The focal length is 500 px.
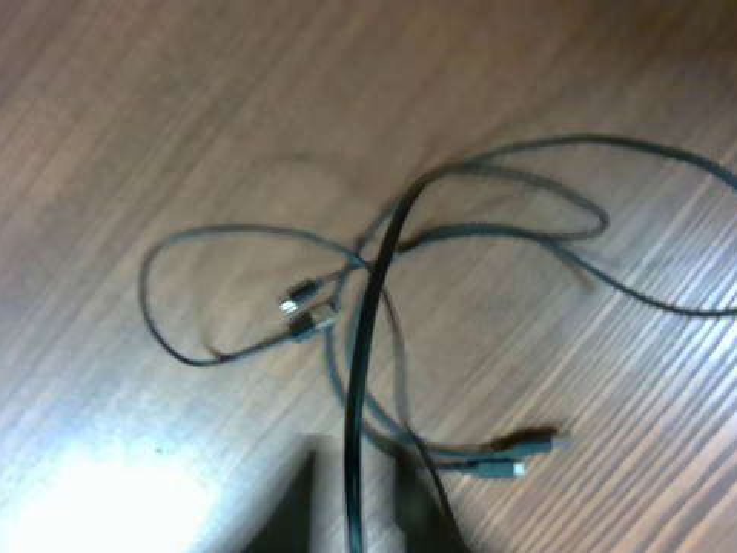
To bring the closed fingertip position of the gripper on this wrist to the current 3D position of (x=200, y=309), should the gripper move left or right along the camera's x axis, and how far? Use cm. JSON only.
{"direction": "left", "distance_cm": 10.6}

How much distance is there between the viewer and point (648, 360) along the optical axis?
0.314 metres

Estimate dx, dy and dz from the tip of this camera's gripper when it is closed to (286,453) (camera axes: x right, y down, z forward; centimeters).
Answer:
(-5.2, 8.1, 22.8)

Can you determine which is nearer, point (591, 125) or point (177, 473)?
point (591, 125)

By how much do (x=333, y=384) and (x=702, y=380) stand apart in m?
0.232

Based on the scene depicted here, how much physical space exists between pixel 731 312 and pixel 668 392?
0.063m

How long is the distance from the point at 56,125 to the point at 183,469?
0.774ft

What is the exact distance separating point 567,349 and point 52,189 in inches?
13.46

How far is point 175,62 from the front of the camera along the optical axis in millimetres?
305

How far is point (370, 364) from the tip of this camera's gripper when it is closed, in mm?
223

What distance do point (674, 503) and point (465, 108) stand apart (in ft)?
0.935

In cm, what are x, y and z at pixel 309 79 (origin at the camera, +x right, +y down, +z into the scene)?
(-3.6, -12.1, 30.5)

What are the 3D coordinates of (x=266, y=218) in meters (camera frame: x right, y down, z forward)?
(-0.064, -0.036, 0.312)

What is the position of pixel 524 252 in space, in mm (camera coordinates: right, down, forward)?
(96, -15, 310)

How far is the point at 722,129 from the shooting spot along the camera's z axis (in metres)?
0.302

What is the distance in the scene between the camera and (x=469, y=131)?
305 mm

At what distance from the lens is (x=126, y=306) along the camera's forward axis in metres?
0.317

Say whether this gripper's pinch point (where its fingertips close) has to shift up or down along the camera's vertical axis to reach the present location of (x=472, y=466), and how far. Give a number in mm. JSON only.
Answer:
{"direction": "down", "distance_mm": 87}

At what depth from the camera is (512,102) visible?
0.303m

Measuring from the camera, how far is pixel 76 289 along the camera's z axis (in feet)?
1.041

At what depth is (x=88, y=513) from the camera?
329 mm

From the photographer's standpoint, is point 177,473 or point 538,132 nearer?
point 538,132

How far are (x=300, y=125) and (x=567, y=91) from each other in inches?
6.46

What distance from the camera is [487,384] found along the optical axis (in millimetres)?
317
